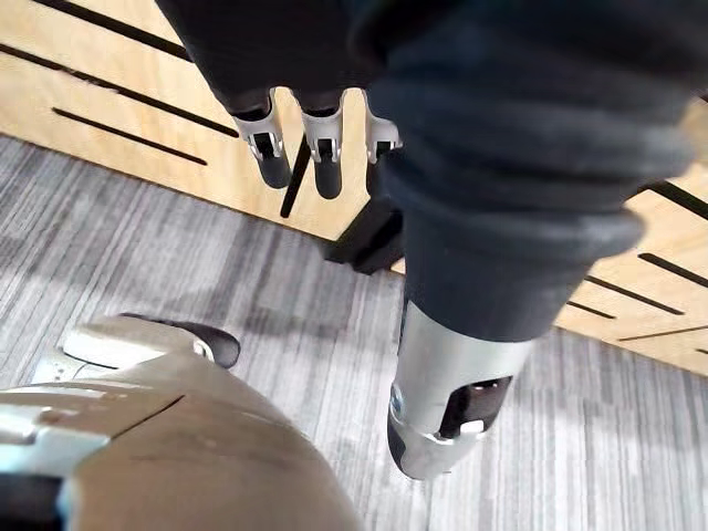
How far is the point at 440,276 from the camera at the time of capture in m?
0.080

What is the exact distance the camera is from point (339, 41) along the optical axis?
0.248ft

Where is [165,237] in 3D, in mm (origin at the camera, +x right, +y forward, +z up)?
(-406, 688, 79)

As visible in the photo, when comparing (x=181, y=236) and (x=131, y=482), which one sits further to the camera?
(x=181, y=236)

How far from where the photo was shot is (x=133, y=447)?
0.150 metres

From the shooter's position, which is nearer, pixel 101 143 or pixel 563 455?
pixel 101 143

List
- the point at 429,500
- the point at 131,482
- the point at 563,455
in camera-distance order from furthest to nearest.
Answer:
1. the point at 563,455
2. the point at 429,500
3. the point at 131,482

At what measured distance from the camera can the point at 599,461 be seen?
840 mm

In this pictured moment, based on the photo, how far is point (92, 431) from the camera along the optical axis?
0.151m

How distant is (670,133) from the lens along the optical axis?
5.6 centimetres

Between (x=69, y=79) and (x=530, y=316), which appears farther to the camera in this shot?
(x=69, y=79)

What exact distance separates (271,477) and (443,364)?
126mm

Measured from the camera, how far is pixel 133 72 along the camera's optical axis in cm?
42.8

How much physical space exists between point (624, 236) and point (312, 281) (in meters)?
0.707

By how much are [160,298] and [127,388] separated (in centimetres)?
50.7

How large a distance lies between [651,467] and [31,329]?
56.28 inches

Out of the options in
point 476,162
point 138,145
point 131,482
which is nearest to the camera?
point 476,162

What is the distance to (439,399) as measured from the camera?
97 millimetres

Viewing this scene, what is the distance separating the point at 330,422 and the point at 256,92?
26.68 inches

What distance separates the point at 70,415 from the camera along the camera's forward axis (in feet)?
0.528

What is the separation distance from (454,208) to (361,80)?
1.78 inches

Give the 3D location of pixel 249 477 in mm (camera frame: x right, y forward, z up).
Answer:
(-54, 158, -95)

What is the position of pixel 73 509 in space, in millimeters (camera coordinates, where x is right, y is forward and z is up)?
(-99, 113, -80)
